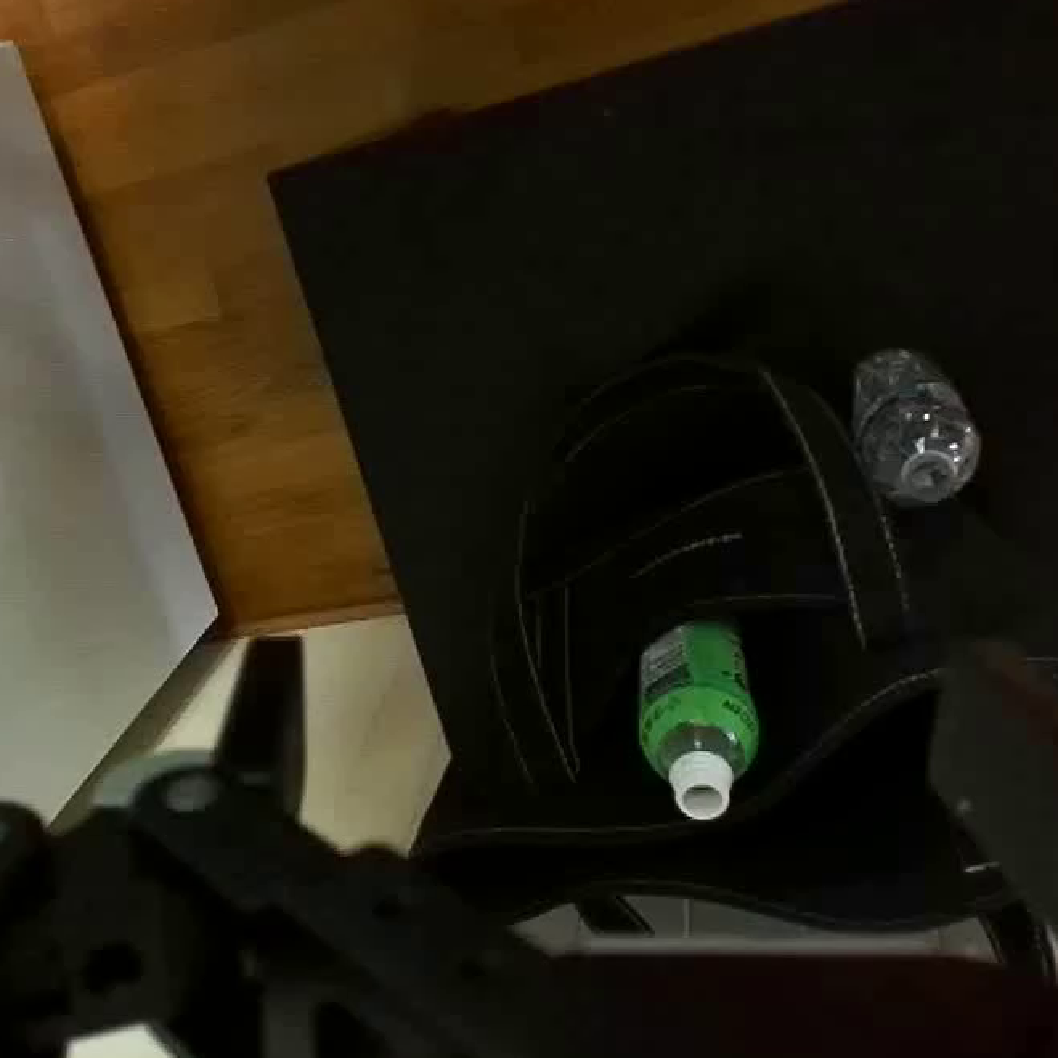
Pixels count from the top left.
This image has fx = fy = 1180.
How wide does the hand have to open to take the green bottle?
Answer: 6.6 cm.
What depth would a depth sensor at the camera report for the green bottle?
Answer: 64.7 cm.
